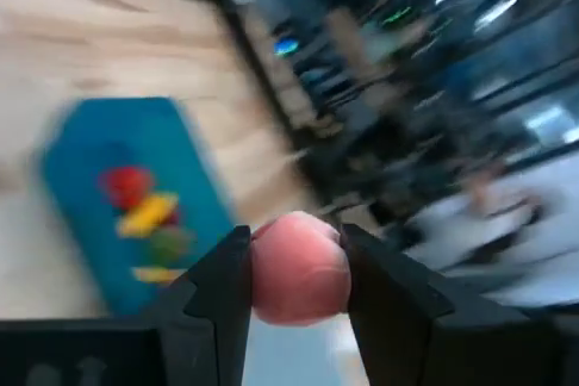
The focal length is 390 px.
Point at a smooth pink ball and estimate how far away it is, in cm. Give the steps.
Location: (300, 271)
Edge pixels: (299, 212), (302, 324)
Size in the image = sqrt((302 - 299)**2 + (324 - 212)**2) = 112 px
Actual size ~ 2.8 cm
Distance from the camera = focal length * actual size / size in the image = 390 * 2.8 / 112 = 9.8 cm
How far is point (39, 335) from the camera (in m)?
0.035
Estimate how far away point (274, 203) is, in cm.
57.3
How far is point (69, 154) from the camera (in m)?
0.262
